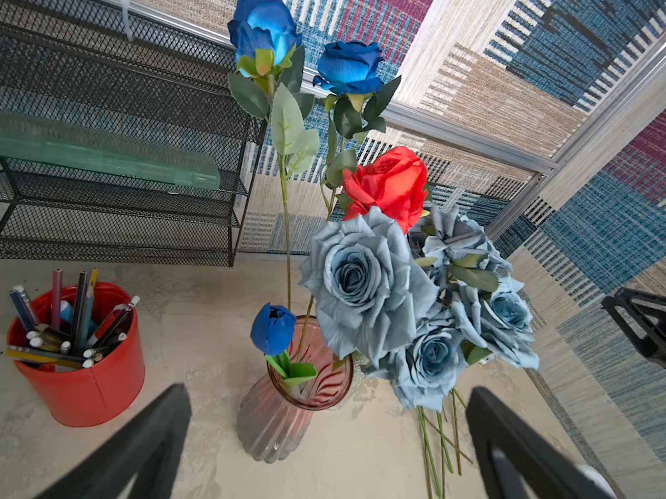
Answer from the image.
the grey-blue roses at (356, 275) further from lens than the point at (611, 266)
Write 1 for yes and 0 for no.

0

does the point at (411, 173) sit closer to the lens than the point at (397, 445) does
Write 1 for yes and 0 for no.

1

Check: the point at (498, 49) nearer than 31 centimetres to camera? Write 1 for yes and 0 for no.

0

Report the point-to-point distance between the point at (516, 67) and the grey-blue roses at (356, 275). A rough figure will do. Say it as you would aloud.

fifty-nine centimetres

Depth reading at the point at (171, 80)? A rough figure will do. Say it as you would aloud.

thirty-seven centimetres

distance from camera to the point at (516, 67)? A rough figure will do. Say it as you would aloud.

fifty-two centimetres

